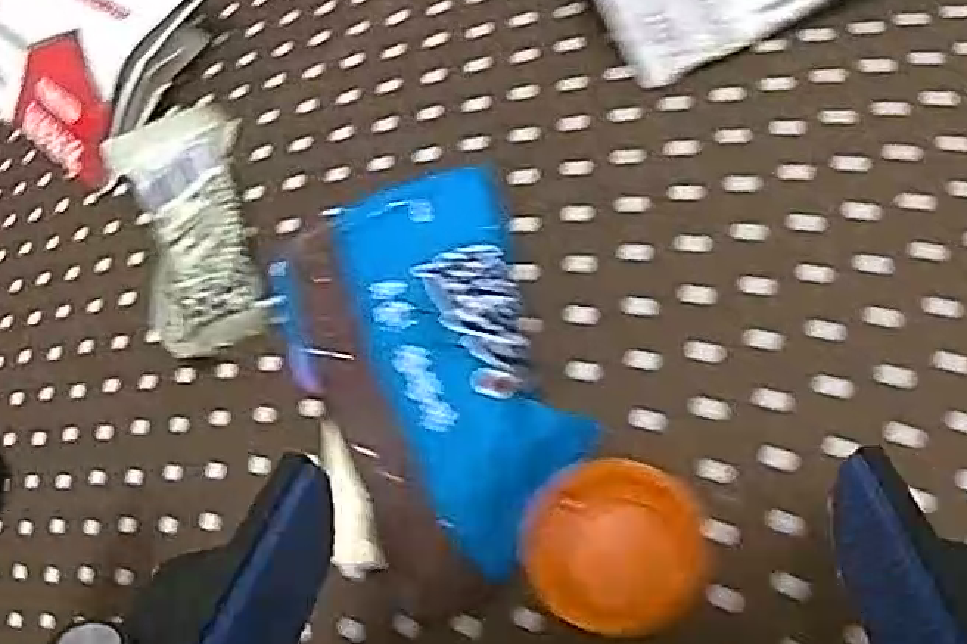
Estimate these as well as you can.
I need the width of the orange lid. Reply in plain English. To grasp the orange lid, the gripper must open about 3.1 centimeters.
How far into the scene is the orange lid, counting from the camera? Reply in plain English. The z-distance from the camera to the orange lid is 14.6 centimeters.
